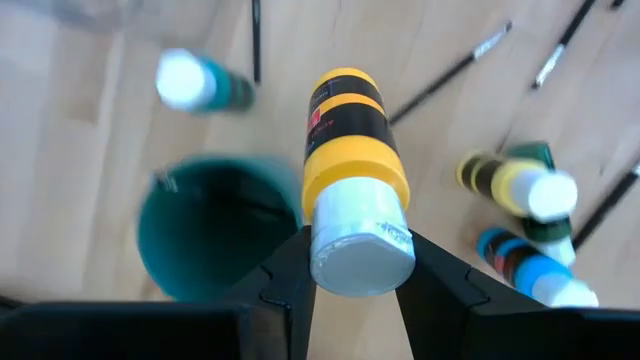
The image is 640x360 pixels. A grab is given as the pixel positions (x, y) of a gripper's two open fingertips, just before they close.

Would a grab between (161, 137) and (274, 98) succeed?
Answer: No

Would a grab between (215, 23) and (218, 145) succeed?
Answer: No

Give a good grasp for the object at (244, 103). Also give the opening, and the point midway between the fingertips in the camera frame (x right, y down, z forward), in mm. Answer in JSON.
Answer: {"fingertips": [[194, 128], [214, 41]], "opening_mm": 55, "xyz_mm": [-74, -61, 200]}

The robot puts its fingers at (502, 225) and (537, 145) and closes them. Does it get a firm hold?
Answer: Yes

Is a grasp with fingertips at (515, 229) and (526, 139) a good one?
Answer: Yes

